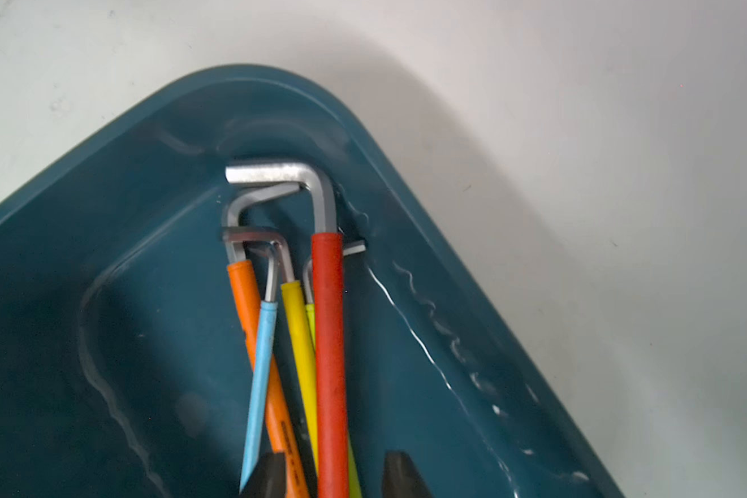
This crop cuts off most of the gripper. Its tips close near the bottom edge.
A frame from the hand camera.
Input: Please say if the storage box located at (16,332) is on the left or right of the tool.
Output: To line up with the storage box located at (16,332), the gripper must shift left.
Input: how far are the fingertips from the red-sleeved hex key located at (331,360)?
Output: The distance separating the red-sleeved hex key located at (331,360) from the fingertips is 6.1 cm.
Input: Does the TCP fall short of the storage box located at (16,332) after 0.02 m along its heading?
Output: yes
